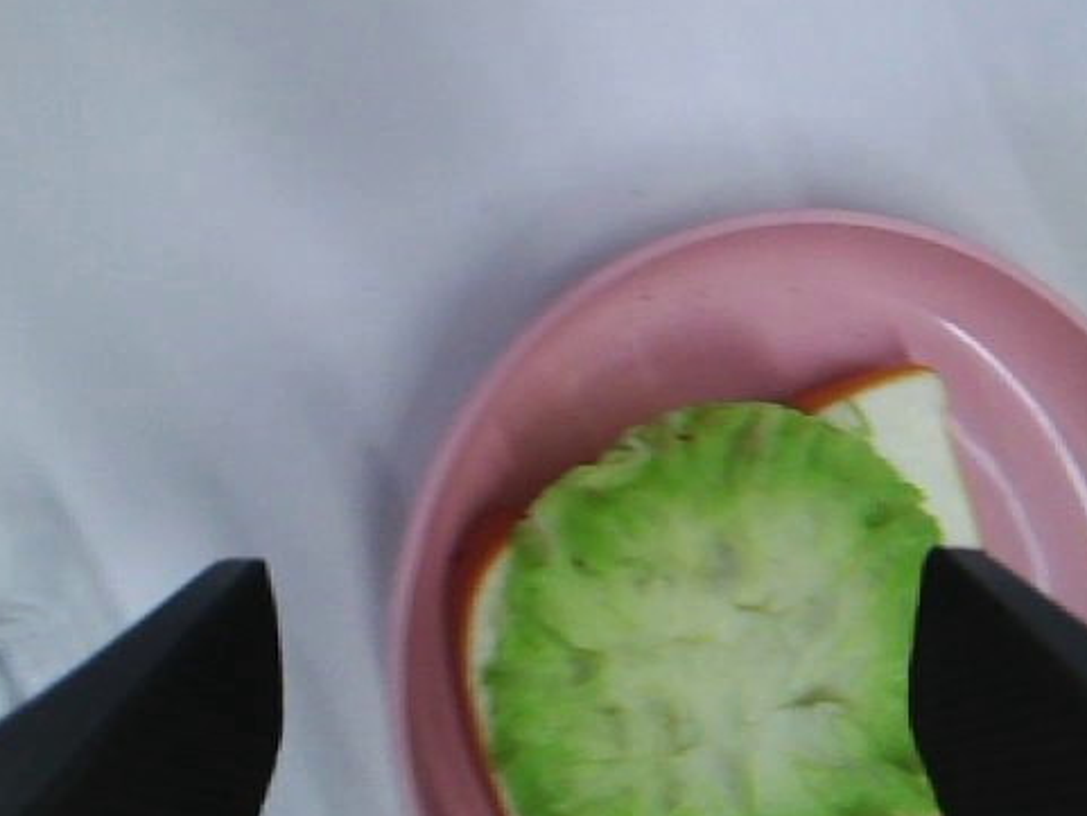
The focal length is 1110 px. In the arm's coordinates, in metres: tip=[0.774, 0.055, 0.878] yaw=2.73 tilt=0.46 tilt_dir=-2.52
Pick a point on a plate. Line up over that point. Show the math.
Plate: pixel (749, 308)
Where the gripper would land: (439, 504)
Offset right in the picture ≈ 0.080 m
Offset up in the picture ≈ 0.045 m
Picture right, in the arm's axes = (cos(yaw), sin(yaw)) = (cos(2.73), sin(2.73)) = (-0.916, 0.400)
Picture up, in the arm's axes = (-sin(yaw), cos(yaw)) = (-0.400, -0.916)
Move = offset right × picture right + offset up × picture up = 0.080 × (-0.916, 0.400) + 0.045 × (-0.400, -0.916) = (-0.091, -0.009) m
New position = tip + move = (0.774, 0.055) + (-0.091, -0.009) = (0.683, 0.046) m
Distance to move = √((-0.091)² + (-0.009)²) = 0.091 m
Lined up before moving (within 0.02 m)? 0.091 ≥ 0.02, so no
